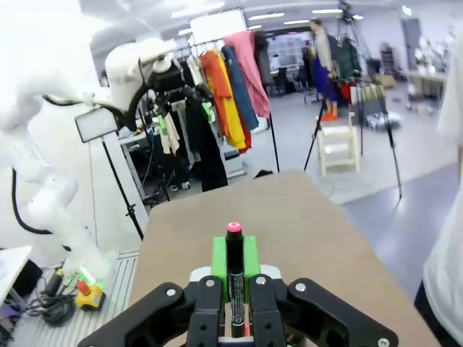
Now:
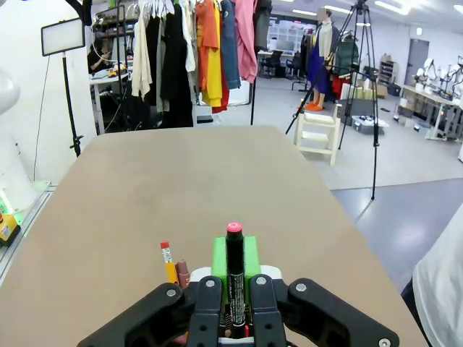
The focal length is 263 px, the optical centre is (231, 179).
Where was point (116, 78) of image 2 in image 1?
[142, 135]
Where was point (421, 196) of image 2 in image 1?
[446, 180]
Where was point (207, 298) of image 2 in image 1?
on the gripper
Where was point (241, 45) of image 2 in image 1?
[250, 86]
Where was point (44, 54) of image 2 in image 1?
[83, 141]
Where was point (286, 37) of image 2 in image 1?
[286, 51]
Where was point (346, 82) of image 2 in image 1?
[353, 85]
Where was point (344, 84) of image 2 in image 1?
[352, 88]
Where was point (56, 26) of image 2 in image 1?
[87, 115]
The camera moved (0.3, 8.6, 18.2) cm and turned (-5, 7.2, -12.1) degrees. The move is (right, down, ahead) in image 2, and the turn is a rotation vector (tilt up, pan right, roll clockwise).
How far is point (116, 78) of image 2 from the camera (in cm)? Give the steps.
Same point in image 1: (142, 135)
Lens distortion: too large to triangulate
Depth ≈ 243.9 cm
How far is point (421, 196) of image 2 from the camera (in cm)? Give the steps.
Same point in image 1: (446, 180)
Lens distortion: too large to triangulate
Depth ≈ 216.2 cm
